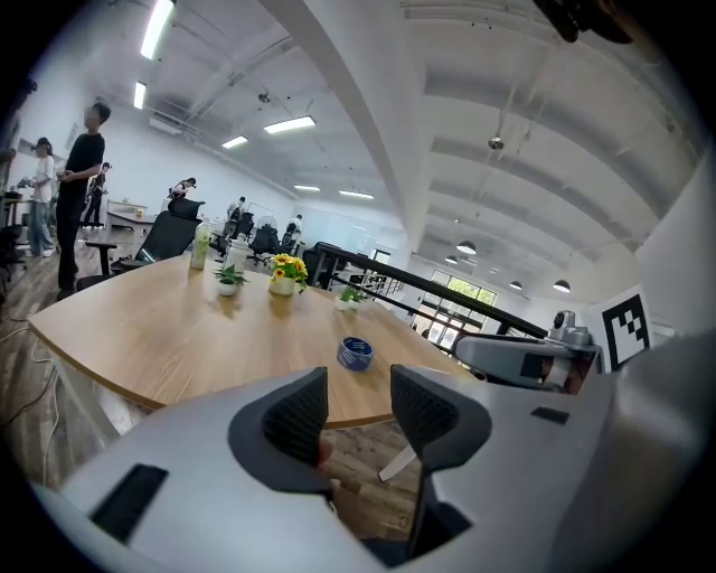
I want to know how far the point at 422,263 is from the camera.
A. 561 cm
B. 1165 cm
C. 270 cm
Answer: A.
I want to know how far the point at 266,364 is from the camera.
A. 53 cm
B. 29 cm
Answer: B.
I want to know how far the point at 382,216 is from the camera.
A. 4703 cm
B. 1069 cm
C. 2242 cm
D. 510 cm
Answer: D.
